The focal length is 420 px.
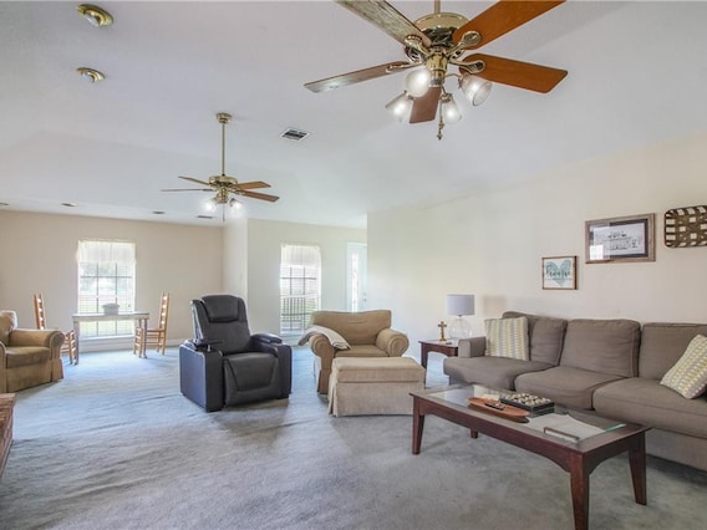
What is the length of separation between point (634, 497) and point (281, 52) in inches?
137

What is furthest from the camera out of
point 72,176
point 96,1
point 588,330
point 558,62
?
point 72,176

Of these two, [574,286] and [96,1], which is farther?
[574,286]

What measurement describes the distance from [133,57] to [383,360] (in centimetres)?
318

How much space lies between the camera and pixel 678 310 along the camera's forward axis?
11.5 feet

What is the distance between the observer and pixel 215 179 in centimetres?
398

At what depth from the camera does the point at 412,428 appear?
10.5 ft

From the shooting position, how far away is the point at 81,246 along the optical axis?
23.0 ft

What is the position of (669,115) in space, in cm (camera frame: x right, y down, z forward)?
(250, -119, 335)

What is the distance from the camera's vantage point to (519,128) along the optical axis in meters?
3.99

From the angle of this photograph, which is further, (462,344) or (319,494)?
(462,344)

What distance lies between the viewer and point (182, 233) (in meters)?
7.97

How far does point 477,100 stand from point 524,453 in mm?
2396

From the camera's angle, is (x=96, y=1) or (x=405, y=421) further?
(x=405, y=421)

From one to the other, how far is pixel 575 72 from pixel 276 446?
3.62m

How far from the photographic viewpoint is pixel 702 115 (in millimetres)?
3257

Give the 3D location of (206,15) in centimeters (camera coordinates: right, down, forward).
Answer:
(-86, -146, 242)

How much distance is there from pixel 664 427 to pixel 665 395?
214 mm

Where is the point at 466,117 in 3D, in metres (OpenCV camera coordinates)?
(1.08, -1.42, 4.03)

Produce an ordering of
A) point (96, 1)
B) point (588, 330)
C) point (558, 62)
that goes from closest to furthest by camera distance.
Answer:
point (96, 1)
point (558, 62)
point (588, 330)

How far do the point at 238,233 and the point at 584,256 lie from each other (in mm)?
5725

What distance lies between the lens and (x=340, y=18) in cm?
245

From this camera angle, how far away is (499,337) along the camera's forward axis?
4.31 metres
